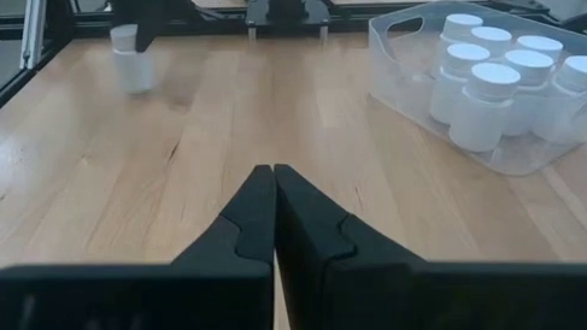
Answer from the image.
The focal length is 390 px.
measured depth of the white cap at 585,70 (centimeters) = 31.9
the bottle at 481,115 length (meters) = 0.078
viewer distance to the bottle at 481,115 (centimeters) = 33.5
